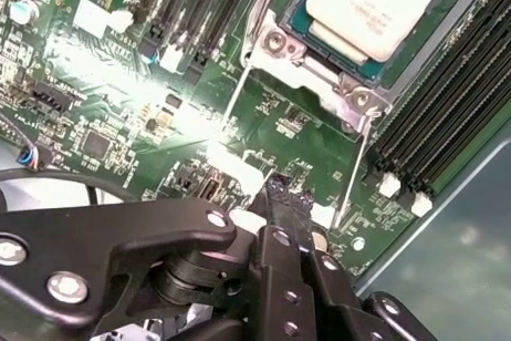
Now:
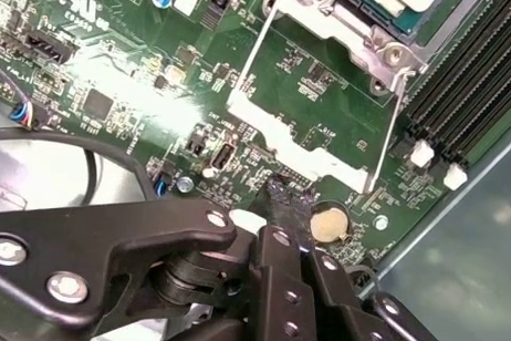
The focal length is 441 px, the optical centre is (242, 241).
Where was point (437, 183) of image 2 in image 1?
[406, 209]
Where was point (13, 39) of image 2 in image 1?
[20, 91]
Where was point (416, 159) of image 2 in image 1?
[384, 191]
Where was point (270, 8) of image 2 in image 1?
[247, 59]
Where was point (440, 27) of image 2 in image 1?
[403, 71]
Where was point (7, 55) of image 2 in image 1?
[14, 105]
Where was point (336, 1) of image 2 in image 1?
[306, 53]
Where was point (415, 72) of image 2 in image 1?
[381, 113]
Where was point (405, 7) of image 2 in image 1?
[368, 57]
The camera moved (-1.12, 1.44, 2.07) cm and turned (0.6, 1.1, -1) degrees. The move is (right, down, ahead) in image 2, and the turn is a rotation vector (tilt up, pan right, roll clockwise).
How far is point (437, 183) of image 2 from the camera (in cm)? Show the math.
In image 1: (406, 209)
Lens distortion: small
Without the rotation = (406, 209) rotated by (-0.6, -1.1, 1) degrees = (397, 217)
Parallax in x = 397 - 437 = -40 px
Pixels from centre = 397 - 242 = 155 px
Depth = (focal length * move right - pixels from centre * move ahead) / parallax = (441 * (-1.12) - 155 * 2.07) / (-40) = (-493.92 - 320.85) / (-40) = -814.77 / (-40) = 20.4 cm
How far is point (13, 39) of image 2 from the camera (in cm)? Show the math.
In image 1: (20, 91)
Lens distortion: small
Without the rotation = (20, 91) rotated by (-0.6, -1.1, 1) degrees = (13, 91)
Parallax in y = 91 - 39 = 52 px
Pixels from centre = 91 - 241 = -150 px
Depth = (focal length * move down - pixels from centre * move ahead) / parallax = (441 * 1.44 - (-150) * 2.07) / 52 = (635.04 - (-310.5)) / 52 = 945.54 / 52 = 18.2 cm
